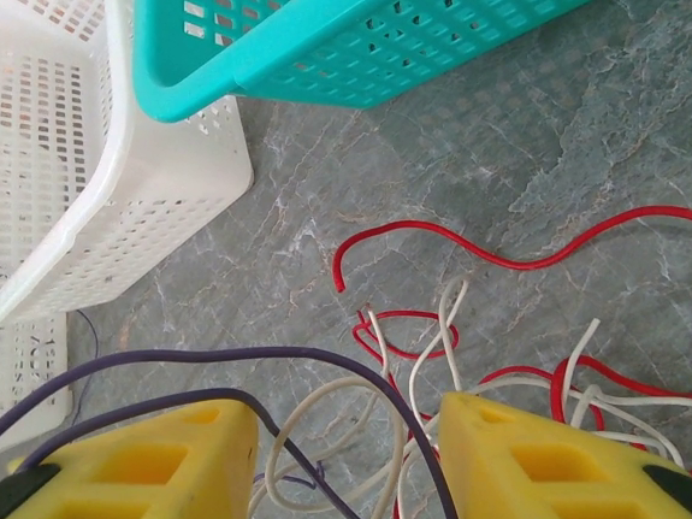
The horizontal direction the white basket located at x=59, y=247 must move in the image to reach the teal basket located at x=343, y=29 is right.
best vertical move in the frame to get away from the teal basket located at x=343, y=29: down
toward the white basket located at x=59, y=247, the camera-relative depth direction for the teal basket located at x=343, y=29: farther
